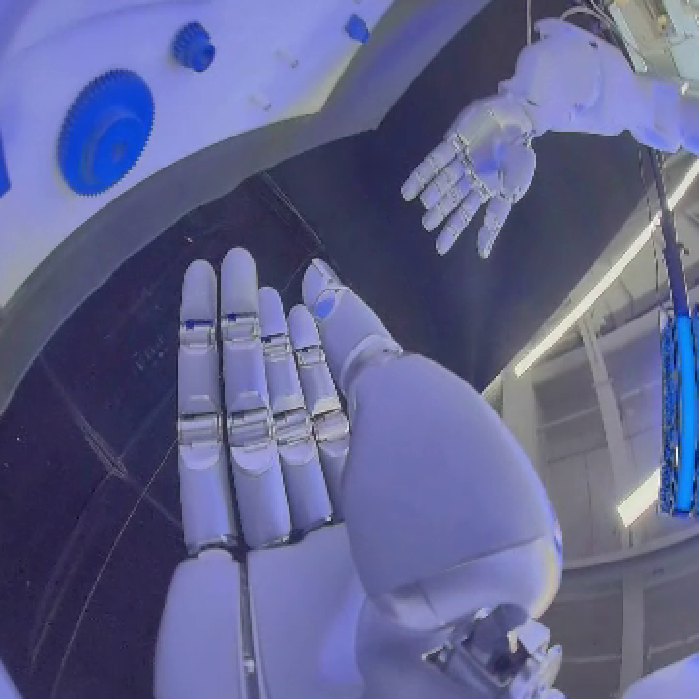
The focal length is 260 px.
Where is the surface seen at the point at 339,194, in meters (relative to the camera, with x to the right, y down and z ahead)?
(-0.044, -0.466, 0.922)

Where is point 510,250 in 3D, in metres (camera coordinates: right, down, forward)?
(0.659, -0.340, 0.924)

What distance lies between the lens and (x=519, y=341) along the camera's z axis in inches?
42.01

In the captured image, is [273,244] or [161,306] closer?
[161,306]

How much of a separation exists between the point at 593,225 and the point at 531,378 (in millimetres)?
1693

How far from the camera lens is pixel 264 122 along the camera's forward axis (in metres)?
0.25

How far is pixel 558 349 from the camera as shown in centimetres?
208.3

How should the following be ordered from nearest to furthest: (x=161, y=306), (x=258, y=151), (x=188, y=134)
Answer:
(x=188, y=134) → (x=258, y=151) → (x=161, y=306)

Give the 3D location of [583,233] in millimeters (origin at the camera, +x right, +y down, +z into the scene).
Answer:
(1052, -448, 838)

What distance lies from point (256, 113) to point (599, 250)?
142.7 centimetres

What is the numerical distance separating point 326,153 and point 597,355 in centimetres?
260.4

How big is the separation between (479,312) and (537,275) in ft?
1.02

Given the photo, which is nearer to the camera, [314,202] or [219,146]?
[219,146]

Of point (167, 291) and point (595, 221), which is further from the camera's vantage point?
point (595, 221)

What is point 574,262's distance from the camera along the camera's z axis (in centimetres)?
89.7

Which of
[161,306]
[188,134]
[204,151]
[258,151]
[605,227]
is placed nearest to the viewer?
[188,134]

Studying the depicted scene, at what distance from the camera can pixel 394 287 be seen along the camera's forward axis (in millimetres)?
1039

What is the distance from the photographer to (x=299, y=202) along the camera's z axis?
93.9 cm

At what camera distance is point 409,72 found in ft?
1.55

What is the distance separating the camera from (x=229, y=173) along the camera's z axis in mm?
271

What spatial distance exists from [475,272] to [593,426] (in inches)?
87.14

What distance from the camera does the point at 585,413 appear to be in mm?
1837

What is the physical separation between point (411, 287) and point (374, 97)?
649 millimetres
